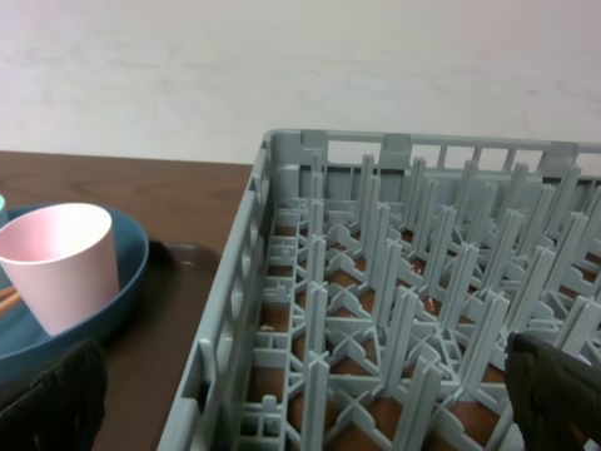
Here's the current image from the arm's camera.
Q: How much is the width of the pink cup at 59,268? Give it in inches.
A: 2.9 inches
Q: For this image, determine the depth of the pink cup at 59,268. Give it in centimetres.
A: 25.8 centimetres
